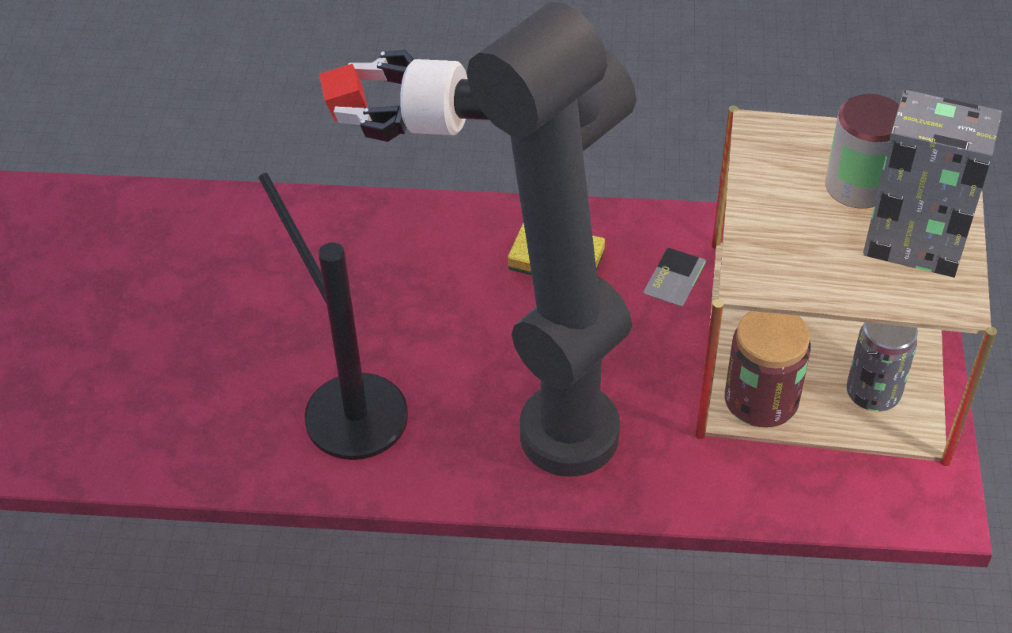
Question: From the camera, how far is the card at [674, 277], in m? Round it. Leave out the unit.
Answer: 2.0

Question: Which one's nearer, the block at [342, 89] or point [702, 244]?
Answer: block at [342, 89]

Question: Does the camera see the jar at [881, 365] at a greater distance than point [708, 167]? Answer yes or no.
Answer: No.

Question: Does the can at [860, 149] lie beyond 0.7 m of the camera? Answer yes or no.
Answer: Yes.

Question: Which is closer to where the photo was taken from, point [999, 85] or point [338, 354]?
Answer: point [338, 354]

